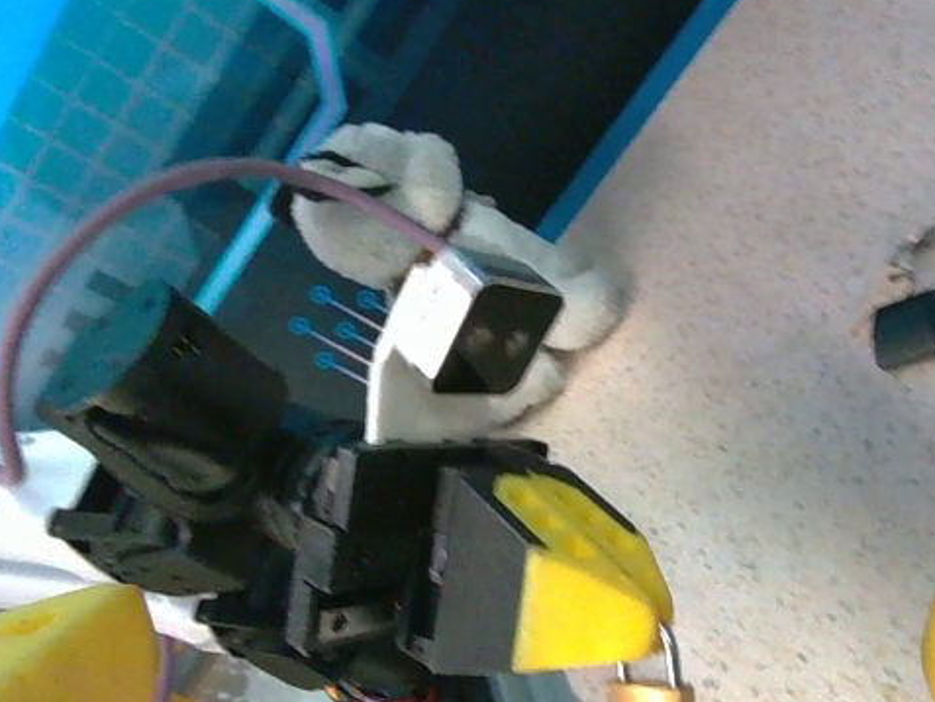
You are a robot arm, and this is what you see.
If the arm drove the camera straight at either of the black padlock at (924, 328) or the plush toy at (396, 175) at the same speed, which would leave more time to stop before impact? the plush toy
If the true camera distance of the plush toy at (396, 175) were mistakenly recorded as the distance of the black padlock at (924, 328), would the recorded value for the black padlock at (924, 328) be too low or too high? too high
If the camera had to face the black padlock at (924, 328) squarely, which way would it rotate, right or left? right
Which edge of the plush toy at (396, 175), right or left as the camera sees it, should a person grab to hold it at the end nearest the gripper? right
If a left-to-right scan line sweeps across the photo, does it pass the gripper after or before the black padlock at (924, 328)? before
